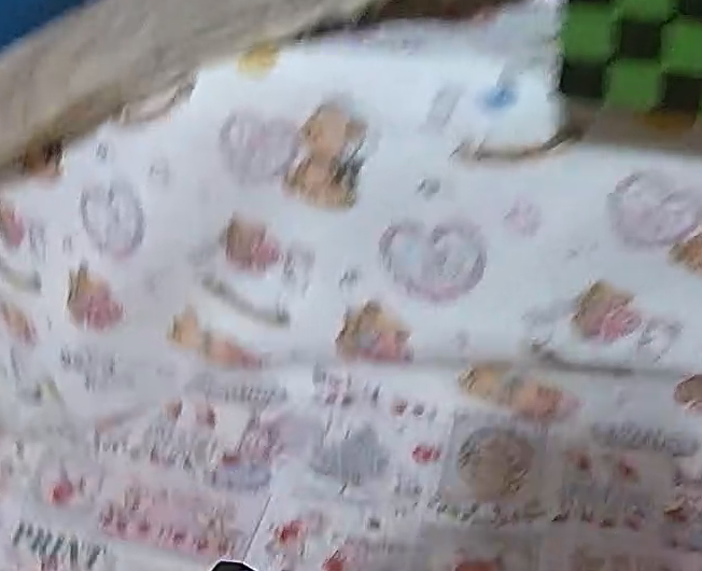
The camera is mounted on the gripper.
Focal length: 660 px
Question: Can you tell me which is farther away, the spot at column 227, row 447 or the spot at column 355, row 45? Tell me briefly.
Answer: The spot at column 227, row 447 is the more distant one.

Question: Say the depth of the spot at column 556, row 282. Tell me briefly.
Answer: The depth is 21.3 centimetres.

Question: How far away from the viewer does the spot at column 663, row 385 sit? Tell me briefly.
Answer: 22.7 centimetres or so.

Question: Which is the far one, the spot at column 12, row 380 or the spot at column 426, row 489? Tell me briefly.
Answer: The spot at column 12, row 380, I'd say.

